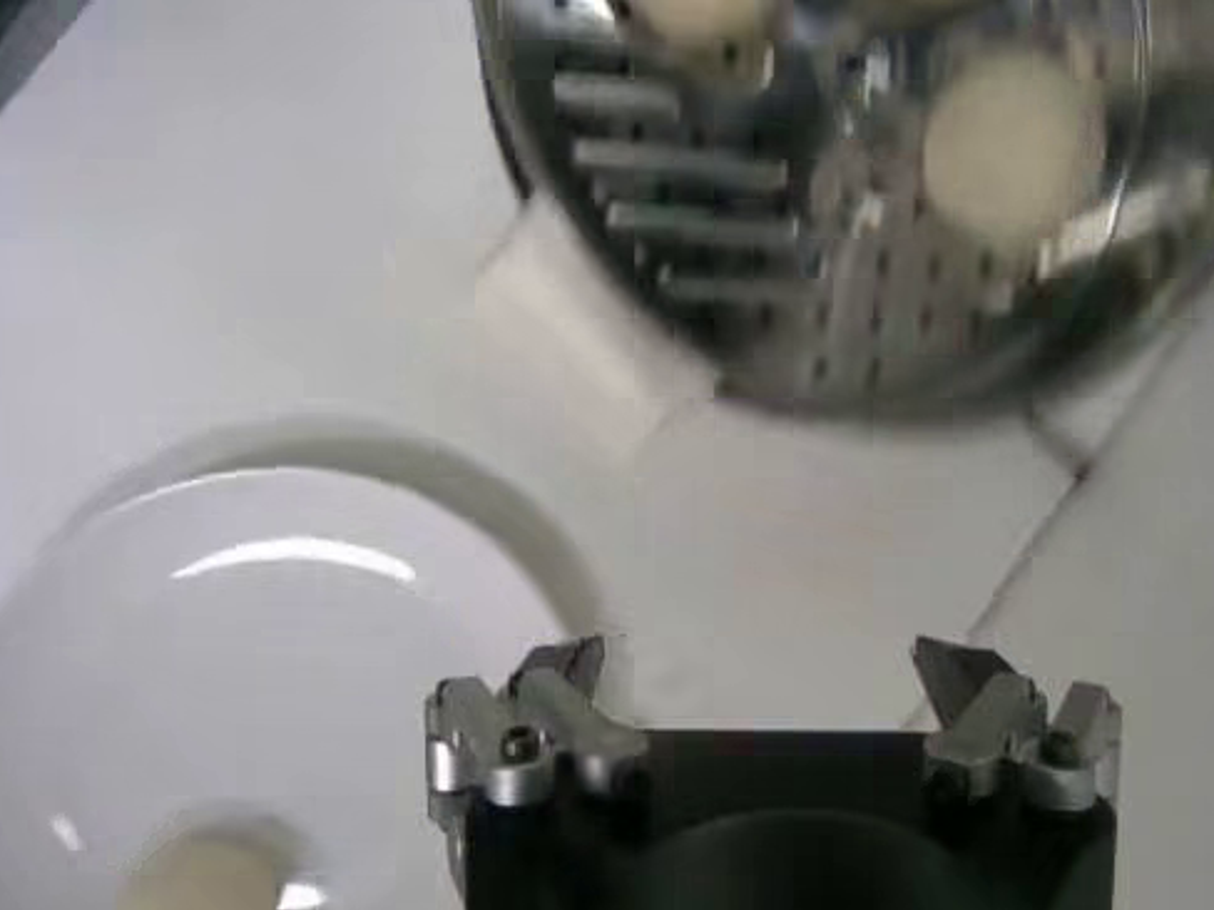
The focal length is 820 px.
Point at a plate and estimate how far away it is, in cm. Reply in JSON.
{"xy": [242, 622], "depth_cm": 43.4}
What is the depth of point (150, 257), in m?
0.41
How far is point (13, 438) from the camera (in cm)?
40.7
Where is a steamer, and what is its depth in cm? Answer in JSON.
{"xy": [914, 274], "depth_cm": 35.3}
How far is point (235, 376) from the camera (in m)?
0.43
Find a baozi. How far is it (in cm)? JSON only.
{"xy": [1008, 137], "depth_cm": 31.3}
